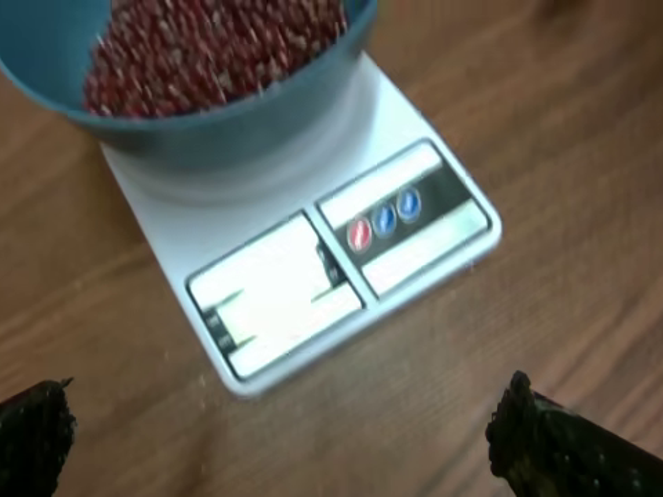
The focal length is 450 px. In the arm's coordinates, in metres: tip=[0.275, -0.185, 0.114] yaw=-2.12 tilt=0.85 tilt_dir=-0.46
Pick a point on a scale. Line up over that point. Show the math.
Scale: pixel (303, 276)
Where the gripper would land: (315, 421)
Error right in the picture ≈ -0.004 m
Error up in the picture ≈ 0.063 m
Picture right, in the arm's axes = (cos(yaw), sin(yaw)) = (cos(-2.12), sin(-2.12)) = (-0.522, -0.853)
Picture up, in the arm's axes = (-sin(yaw), cos(yaw)) = (0.853, -0.522)
Move = error right × picture right + error up × picture up = -0.004 × (-0.522, -0.853) + 0.063 × (0.853, -0.522) = (0.056, -0.029) m
New position = tip + move = (0.275, -0.185) + (0.056, -0.029) = (0.331, -0.214) m
Distance to move = √(0.056² + (-0.029)²) = 0.063 m
Already lined up (within 0.02 m)? 0.063 ≥ 0.02, so no
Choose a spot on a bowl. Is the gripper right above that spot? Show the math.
Bowl: pixel (180, 122)
Where the gripper would land: (315, 421)
Error right in the picture ≈ -0.038 m
Error up in the picture ≈ 0.088 m
Picture right, in the arm's axes = (cos(yaw), sin(yaw)) = (cos(-2.12), sin(-2.12)) = (-0.522, -0.853)
Picture up, in the arm's axes = (-sin(yaw), cos(yaw)) = (0.853, -0.522)
Move = error right × picture right + error up × picture up = -0.038 × (-0.522, -0.853) + 0.088 × (0.853, -0.522) = (0.095, -0.014) m
New position = tip + move = (0.275, -0.185) + (0.095, -0.014) = (0.370, -0.199) m
Distance to move = √(0.095² + (-0.014)²) = 0.096 m
Lined up (within 0.02 m)? 0.096 ≥ 0.02, so no
